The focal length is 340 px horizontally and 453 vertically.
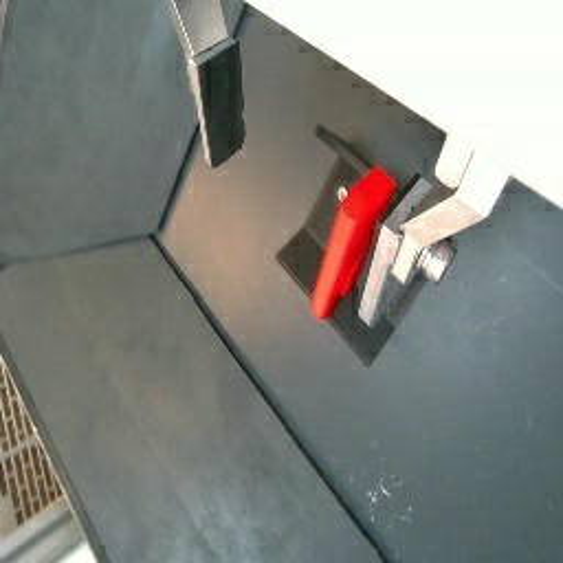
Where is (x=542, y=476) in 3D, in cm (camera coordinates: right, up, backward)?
(22.0, -12.1, -28.1)

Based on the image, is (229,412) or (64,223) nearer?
(229,412)

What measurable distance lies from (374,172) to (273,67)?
17.4 centimetres

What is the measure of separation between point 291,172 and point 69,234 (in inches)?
12.20

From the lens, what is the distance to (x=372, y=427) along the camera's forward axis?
349mm

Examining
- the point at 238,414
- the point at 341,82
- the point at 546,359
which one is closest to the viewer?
the point at 546,359

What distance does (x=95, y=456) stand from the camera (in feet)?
1.232

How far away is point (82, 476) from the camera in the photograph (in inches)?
14.52

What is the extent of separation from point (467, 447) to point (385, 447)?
73mm

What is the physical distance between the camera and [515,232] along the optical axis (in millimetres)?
275

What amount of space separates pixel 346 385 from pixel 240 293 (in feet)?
0.482

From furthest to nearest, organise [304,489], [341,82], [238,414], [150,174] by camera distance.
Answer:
[150,174] > [238,414] > [304,489] > [341,82]

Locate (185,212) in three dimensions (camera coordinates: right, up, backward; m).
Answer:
(-0.116, 0.068, -0.447)

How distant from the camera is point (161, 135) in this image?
0.417m

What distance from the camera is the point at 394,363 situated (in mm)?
332

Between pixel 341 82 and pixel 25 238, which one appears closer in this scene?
pixel 341 82

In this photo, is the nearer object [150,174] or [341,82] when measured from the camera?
[341,82]

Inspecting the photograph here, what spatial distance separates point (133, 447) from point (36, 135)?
0.974 feet

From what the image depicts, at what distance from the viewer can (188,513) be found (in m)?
0.357

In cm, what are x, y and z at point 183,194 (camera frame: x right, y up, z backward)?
(-11.9, 8.5, -44.6)

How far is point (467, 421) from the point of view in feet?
1.000

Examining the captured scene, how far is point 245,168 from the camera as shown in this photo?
0.395m

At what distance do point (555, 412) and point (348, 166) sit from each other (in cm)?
23.1
